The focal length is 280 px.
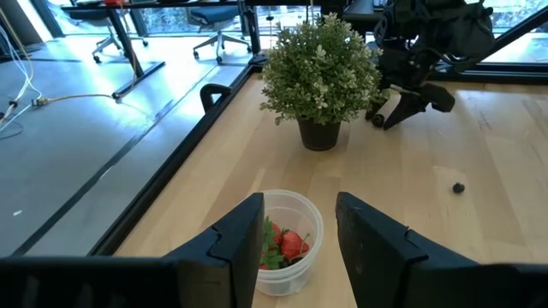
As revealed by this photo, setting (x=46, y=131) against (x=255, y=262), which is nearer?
(x=255, y=262)

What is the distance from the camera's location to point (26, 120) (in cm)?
240.1

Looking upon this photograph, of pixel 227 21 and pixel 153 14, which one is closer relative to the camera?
pixel 227 21

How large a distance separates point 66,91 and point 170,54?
3.745 ft

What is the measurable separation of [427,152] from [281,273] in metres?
0.344

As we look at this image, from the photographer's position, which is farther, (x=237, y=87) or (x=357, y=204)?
(x=237, y=87)

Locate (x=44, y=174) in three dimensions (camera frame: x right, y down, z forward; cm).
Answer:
(-155.4, 12.2, 183.2)

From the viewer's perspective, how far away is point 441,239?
0.352m

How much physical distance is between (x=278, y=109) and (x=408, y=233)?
372 mm

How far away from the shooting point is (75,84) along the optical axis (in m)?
2.861

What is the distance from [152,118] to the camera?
2.250m

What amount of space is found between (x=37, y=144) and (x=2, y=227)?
0.822 m

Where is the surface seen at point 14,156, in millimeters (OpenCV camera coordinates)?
(-1921, -5, 2014)

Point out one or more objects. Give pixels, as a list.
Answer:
- clear tupperware [287, 241]

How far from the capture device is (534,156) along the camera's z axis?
445 mm

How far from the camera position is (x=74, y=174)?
1807 mm

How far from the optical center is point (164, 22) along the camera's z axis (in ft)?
11.338

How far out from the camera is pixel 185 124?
2.149 m
